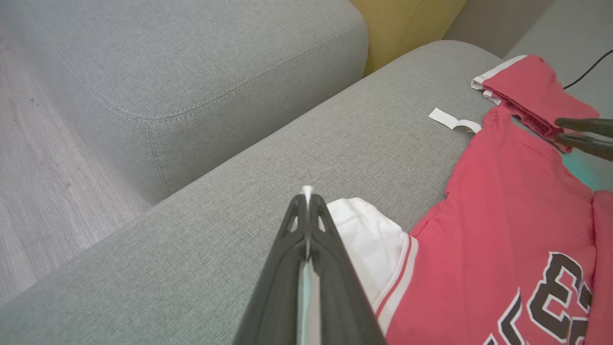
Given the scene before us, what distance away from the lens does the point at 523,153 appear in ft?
0.900

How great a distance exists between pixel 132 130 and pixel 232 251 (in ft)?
0.722

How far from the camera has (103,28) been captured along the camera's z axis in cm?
31.4

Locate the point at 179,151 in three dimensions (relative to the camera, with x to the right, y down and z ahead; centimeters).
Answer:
(-16.7, -4.1, 30.6)

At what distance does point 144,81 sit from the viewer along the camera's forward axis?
0.954 ft

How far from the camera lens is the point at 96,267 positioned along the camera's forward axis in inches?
7.11

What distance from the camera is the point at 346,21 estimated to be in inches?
18.88

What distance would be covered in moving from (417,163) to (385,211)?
7.6 centimetres

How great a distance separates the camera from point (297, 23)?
0.417 meters

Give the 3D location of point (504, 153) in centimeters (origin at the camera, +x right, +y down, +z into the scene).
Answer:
(23.6, -3.5, 27.0)

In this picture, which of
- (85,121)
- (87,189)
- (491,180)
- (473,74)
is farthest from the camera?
(87,189)

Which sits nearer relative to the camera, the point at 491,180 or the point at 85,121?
the point at 491,180

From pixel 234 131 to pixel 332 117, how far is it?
149 mm

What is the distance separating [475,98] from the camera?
339 mm

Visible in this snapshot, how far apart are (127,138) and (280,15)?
32.6 cm

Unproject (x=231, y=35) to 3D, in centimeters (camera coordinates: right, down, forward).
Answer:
(-11.7, -22.9, 35.6)

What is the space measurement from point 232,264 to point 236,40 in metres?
0.335

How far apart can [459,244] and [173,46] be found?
0.416 metres

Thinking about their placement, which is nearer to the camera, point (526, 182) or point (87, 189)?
point (526, 182)

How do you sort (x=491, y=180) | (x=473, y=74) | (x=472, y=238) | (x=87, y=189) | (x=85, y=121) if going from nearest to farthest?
1. (x=472, y=238)
2. (x=491, y=180)
3. (x=85, y=121)
4. (x=473, y=74)
5. (x=87, y=189)

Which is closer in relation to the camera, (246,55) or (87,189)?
(246,55)

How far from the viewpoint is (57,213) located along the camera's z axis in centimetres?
52.3

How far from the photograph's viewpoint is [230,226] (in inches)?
7.88
